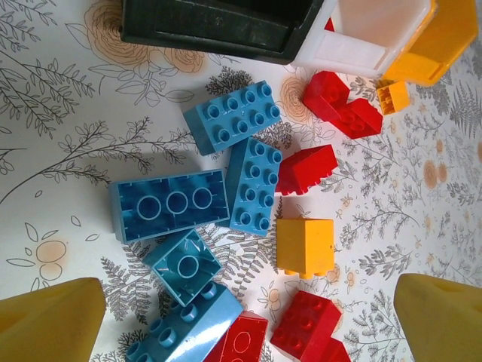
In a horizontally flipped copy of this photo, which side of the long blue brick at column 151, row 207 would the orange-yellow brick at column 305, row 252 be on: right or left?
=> left
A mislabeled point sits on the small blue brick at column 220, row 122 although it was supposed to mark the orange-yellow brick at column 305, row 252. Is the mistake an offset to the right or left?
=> left
